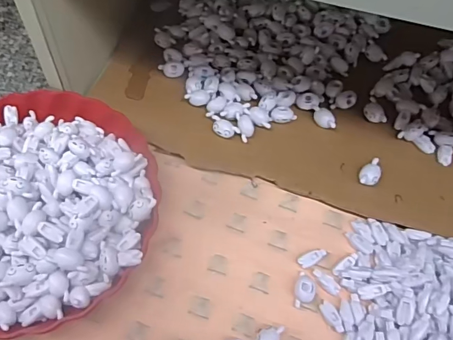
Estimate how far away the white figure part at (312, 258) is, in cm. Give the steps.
Opposite edges: (299, 264), (326, 251)
Actual size ≈ 3.0 cm
Size in the image = √((326 − 299)² + (264 − 251)²) = 30 px
Focal length ≈ 420 px
Depth = focal length × actual size / size in the image = 420 × 3.0 / 30 = 42.0 cm
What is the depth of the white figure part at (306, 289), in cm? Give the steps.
Opposite edges: (303, 271), (304, 304)
Actual size ≈ 3.0 cm
Size in the image = √((304 − 303)² + (304 − 271)²) = 33 px
Depth = focal length × actual size / size in the image = 420 × 3.0 / 33 = 38.2 cm
